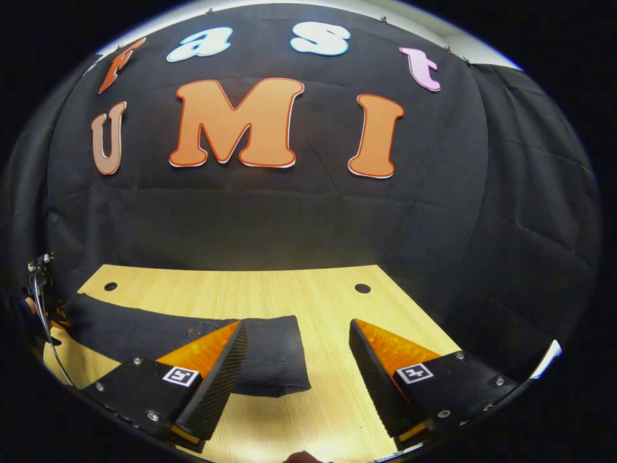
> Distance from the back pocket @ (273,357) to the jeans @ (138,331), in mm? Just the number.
341
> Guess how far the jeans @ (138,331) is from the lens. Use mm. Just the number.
307
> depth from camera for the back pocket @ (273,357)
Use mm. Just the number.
299
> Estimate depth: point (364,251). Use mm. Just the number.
697
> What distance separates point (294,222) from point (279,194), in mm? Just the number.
106
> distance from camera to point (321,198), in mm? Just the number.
591
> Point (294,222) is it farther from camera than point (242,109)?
Yep.
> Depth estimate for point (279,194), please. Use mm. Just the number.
568
